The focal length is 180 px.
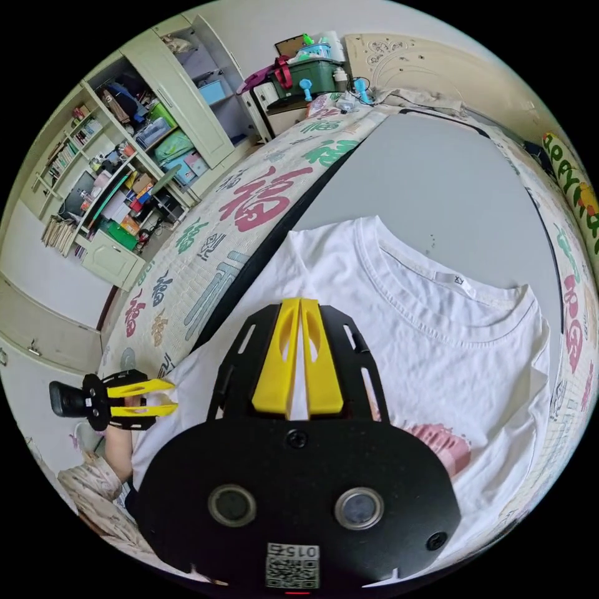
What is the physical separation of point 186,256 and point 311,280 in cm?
32.4

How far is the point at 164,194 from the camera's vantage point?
1286mm

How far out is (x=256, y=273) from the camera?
0.25 meters

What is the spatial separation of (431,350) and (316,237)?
189 millimetres

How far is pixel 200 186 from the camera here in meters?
1.56

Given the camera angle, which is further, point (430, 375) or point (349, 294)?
point (349, 294)

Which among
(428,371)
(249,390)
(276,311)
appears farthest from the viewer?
(428,371)

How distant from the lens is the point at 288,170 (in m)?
0.37

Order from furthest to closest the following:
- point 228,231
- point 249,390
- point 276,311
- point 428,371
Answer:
point 228,231, point 428,371, point 276,311, point 249,390

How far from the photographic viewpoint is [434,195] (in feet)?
0.67

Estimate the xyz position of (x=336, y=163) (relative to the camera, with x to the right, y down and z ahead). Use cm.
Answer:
(8.0, -31.4, 31.6)

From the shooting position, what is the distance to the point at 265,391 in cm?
6.4

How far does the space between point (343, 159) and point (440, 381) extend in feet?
1.46

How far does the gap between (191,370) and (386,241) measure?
0.31m

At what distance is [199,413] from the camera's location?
193 mm

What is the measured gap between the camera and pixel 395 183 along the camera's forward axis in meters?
0.23

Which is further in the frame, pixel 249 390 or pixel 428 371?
pixel 428 371

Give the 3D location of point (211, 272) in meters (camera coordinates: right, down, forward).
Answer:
(-0.159, -0.059, 0.293)

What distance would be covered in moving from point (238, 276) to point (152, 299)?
0.921 feet

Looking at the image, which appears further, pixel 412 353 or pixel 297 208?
pixel 297 208

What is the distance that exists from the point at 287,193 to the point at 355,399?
1.227 feet

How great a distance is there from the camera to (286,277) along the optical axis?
221 mm

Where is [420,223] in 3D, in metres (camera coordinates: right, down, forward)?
(0.162, -0.110, 0.192)
